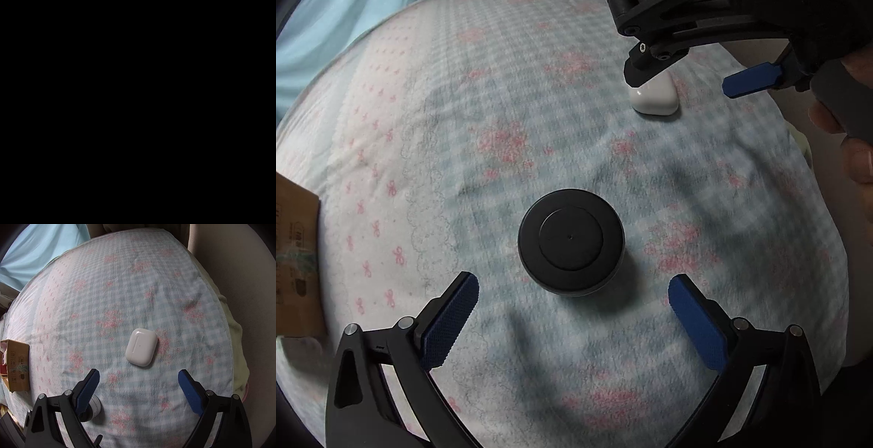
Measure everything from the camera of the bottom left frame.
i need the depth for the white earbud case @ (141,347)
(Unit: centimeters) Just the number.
16.3

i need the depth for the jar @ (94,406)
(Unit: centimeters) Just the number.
14.5

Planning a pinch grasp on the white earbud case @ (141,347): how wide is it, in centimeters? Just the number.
4.4

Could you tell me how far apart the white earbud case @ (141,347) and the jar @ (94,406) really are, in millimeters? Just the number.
133

